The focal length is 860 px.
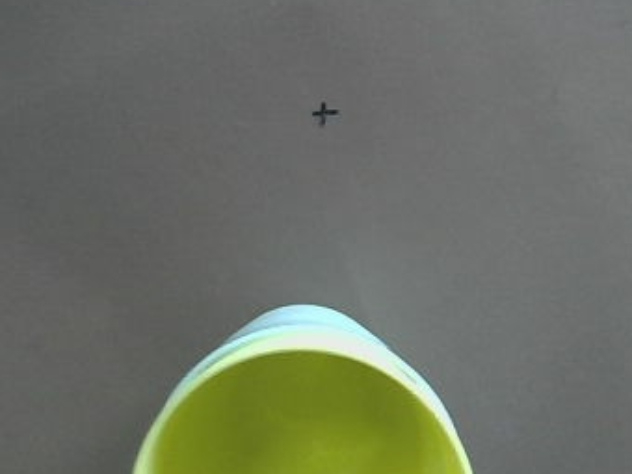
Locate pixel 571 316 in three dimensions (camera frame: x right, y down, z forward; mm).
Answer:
(86, 26, 294)

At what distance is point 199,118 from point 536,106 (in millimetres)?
113

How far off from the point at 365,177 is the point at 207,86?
61mm

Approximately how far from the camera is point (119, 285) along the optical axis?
290 mm

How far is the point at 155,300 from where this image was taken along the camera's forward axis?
0.291 metres

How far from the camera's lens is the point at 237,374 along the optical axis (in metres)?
0.281

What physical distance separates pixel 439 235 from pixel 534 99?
0.182ft

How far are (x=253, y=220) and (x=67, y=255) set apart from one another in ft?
0.208

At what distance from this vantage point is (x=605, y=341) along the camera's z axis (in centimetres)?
29.5

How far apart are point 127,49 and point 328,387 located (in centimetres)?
12.9

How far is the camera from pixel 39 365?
292mm

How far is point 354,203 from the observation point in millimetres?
288

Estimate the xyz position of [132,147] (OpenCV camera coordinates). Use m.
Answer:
(-0.061, -0.030, 0.285)

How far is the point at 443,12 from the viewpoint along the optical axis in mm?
282

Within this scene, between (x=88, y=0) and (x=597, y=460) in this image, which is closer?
(x=88, y=0)

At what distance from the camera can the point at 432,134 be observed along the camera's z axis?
0.939 ft

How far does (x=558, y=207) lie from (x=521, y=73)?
47 mm

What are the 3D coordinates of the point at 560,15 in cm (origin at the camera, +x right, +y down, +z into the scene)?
(8.2, -7.4, 28.3)

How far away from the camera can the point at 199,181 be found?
0.287 meters
